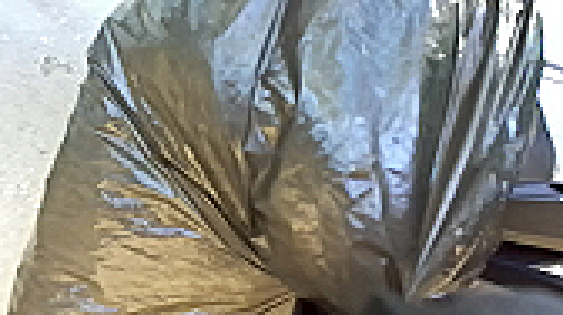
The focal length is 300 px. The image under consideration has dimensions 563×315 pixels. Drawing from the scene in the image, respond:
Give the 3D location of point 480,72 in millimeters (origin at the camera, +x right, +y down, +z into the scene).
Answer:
(93, -40, 141)

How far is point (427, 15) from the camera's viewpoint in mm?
135

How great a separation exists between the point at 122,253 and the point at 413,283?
13.0 centimetres

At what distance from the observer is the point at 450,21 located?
0.448ft

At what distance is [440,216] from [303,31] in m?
0.100

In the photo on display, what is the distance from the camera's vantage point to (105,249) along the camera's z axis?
0.455 ft

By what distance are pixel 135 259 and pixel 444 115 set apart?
15.3 centimetres

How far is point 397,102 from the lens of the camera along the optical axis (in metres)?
0.128

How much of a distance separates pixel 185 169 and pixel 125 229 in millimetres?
38

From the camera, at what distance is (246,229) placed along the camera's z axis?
139 mm

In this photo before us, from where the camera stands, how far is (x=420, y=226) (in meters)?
0.130

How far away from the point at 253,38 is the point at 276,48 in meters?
0.011

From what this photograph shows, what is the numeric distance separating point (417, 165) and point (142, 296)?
0.137 meters

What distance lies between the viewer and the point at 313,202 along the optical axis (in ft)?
0.417

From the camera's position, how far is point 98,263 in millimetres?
139

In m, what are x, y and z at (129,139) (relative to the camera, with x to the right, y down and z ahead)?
(-0.072, -0.009, 0.143)

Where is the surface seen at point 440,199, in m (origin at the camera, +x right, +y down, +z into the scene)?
(0.070, 0.018, 0.133)

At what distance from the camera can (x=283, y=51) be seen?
5.26 inches
